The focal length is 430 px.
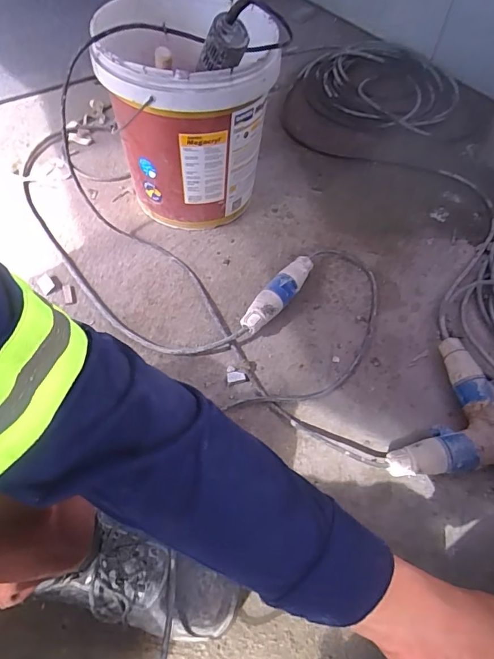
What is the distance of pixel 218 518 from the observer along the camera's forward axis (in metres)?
0.27

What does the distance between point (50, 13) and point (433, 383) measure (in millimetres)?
1256

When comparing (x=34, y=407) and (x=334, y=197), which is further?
(x=334, y=197)

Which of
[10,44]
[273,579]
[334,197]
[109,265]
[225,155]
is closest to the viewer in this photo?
[273,579]

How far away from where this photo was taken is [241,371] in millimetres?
703

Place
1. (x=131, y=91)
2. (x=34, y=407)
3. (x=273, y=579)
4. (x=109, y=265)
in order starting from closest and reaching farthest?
1. (x=34, y=407)
2. (x=273, y=579)
3. (x=131, y=91)
4. (x=109, y=265)

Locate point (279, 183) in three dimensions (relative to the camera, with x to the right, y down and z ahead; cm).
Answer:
(7.4, -33.6, 99.1)

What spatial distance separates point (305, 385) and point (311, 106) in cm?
81.9

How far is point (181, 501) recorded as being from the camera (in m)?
0.26

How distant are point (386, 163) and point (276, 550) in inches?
40.12

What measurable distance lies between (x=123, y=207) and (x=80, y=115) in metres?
0.38

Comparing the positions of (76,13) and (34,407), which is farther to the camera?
(76,13)

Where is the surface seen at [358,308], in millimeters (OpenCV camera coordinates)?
(208, -39, 798)

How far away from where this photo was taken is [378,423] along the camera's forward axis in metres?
0.67

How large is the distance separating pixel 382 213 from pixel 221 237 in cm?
37.7

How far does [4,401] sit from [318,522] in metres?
0.20

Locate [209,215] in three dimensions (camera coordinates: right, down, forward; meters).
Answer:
(-0.075, -0.227, 0.859)

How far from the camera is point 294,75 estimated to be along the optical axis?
1.26 metres

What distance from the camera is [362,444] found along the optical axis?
2.134ft

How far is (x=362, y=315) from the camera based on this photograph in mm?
789

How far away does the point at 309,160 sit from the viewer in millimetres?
1036

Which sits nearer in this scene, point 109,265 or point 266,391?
point 266,391

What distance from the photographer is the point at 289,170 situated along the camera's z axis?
1.01 meters
